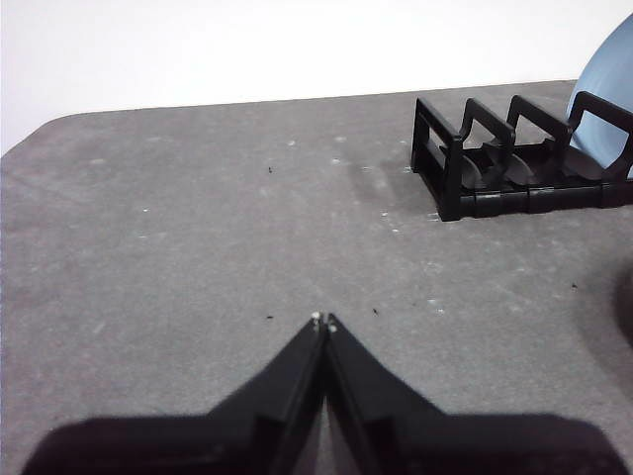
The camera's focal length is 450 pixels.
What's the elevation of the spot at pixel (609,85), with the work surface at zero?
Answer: About 7.3cm.
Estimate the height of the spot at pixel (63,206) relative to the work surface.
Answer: About 0.0cm.
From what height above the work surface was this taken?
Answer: About 21.1cm.
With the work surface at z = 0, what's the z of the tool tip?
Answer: About 11.9cm.
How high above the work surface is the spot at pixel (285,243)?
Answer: About 0.0cm.
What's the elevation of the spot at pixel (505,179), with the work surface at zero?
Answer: About 2.4cm.
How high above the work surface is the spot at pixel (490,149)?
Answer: About 2.5cm.
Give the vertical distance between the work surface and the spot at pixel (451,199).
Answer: About 2.0cm.
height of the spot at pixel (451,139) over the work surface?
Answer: About 7.4cm.
